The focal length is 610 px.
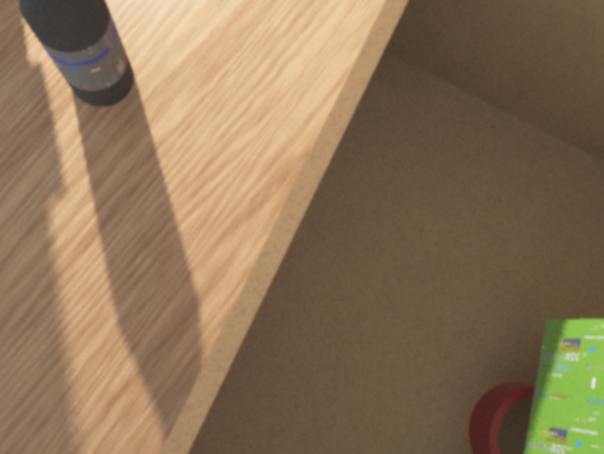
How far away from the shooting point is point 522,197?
0.607 m

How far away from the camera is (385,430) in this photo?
55.4 centimetres

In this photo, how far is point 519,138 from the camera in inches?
24.31

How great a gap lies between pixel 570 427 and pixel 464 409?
118mm

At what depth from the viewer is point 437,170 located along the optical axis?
602 mm

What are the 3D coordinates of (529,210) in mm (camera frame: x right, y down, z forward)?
(229, -17, 605)

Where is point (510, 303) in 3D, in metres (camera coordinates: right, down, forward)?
(0.202, 0.075, 0.586)

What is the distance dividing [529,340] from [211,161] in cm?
35.2

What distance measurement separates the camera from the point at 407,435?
55.5 cm

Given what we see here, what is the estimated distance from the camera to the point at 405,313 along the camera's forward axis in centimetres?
57.4

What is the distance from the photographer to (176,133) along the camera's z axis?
1.917 feet

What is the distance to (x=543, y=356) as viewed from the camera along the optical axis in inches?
20.08

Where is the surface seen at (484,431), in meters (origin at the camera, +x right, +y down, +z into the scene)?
(0.159, 0.178, 0.526)

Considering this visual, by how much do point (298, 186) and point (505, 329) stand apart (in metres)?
0.321

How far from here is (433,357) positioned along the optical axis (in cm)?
57.0
